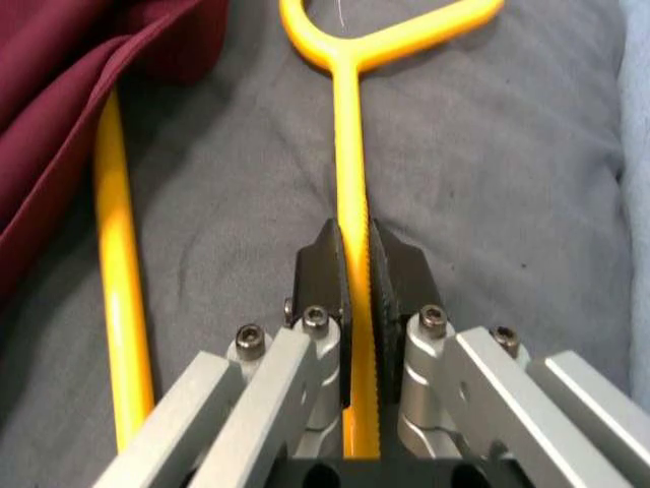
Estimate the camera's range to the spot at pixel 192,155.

5.9 inches

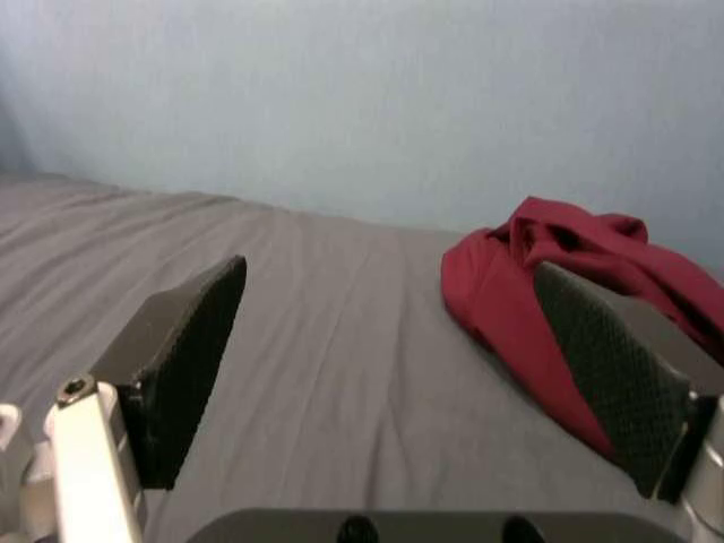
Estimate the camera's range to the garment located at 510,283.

15.0 inches

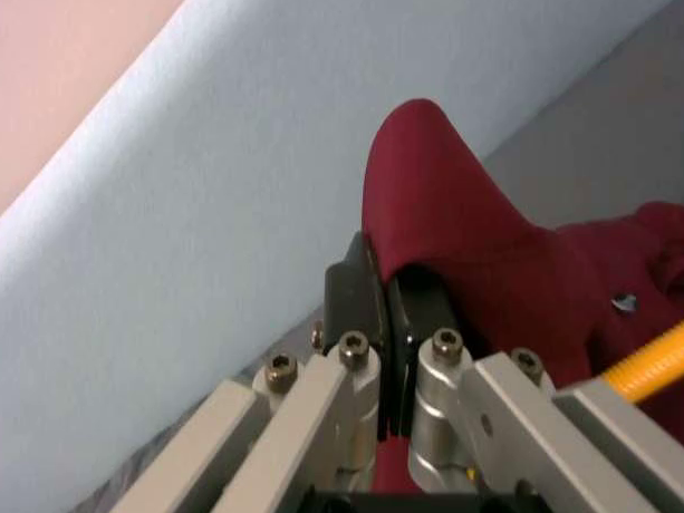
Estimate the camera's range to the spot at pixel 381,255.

5.1 inches

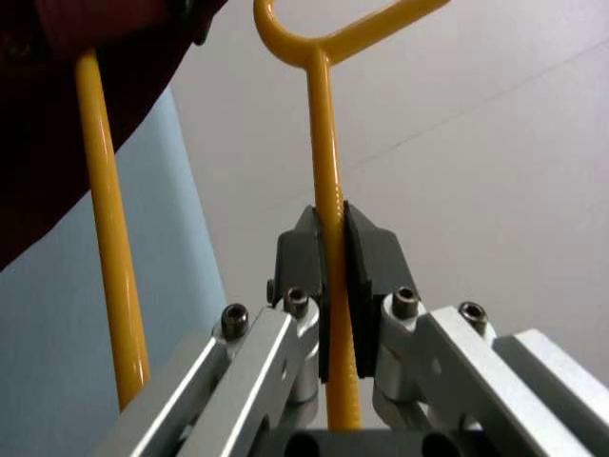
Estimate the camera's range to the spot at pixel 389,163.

33.0 inches

